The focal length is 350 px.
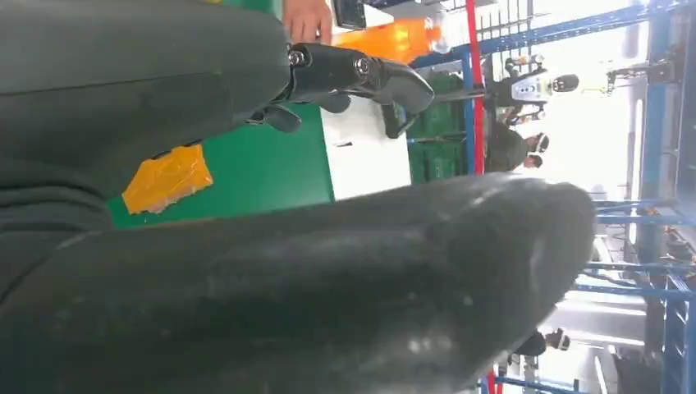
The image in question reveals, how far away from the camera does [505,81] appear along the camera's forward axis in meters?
3.39

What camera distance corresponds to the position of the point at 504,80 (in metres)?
3.41
